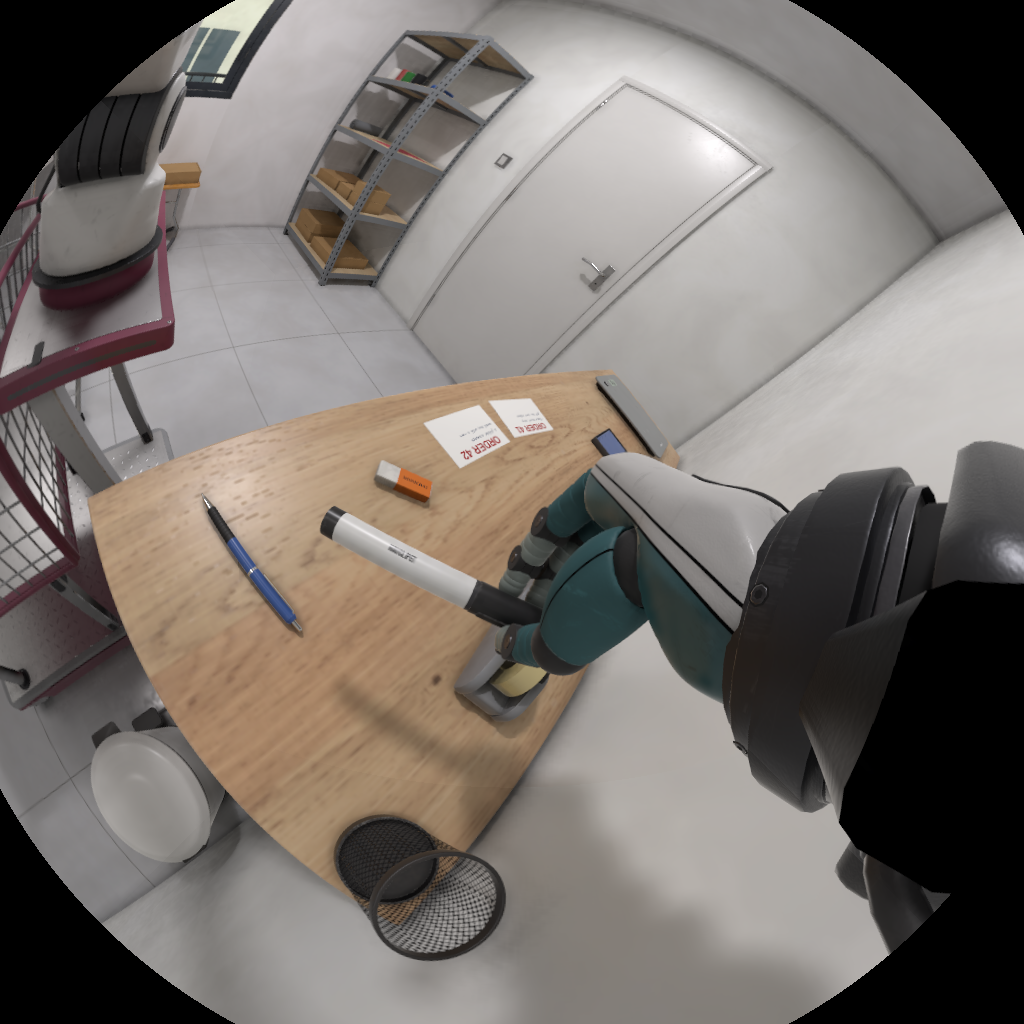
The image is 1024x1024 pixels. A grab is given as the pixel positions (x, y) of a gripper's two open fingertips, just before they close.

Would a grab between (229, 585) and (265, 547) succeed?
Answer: Yes

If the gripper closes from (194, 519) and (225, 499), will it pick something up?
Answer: No

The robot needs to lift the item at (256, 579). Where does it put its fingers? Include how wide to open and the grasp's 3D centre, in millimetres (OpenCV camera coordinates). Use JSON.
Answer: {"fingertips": [[230, 575], [261, 552]], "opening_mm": 33, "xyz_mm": [-206, 40, 216]}

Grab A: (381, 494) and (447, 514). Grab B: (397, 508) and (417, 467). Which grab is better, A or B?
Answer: B

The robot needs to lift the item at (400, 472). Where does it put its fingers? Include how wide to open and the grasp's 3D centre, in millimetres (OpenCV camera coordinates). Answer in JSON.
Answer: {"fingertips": [[368, 471], [433, 494]], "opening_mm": 76, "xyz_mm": [-116, -30, 354]}

